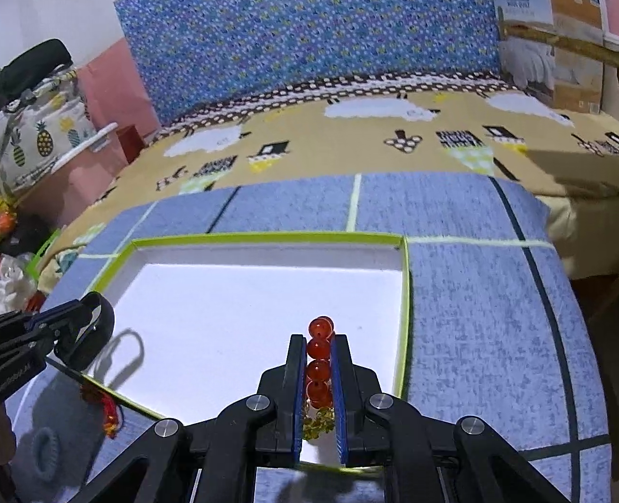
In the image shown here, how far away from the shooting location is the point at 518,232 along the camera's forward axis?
21.4 cm

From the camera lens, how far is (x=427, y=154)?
499mm

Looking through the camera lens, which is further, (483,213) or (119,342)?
(483,213)

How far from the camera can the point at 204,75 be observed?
115.3 centimetres

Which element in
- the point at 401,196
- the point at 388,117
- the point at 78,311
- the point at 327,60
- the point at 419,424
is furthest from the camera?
the point at 327,60

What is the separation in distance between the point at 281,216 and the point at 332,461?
23.4cm

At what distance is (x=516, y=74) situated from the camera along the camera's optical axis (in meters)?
0.82

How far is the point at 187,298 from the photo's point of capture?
0.793 ft

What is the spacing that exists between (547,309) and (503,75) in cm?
131.6

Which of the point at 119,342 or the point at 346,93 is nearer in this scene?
the point at 119,342

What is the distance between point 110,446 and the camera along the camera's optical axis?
0.14 meters

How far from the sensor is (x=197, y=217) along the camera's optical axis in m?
0.35

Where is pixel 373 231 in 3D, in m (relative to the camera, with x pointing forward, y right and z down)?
(0.256, 0.056, -0.018)

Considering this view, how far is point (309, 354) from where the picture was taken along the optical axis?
11.3 cm

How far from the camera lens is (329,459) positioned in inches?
4.96

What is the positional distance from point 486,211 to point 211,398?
0.908 feet

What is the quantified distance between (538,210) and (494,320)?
0.546 feet

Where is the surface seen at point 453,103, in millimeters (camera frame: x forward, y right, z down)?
(749, 433, -458)

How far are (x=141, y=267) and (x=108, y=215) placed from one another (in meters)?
0.46

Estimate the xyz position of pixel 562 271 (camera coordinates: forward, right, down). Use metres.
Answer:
(0.174, 0.203, 0.012)

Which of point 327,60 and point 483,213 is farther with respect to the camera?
point 327,60

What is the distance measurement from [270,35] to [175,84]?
51.7cm

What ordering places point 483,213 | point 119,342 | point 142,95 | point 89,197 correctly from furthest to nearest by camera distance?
point 142,95 → point 89,197 → point 483,213 → point 119,342
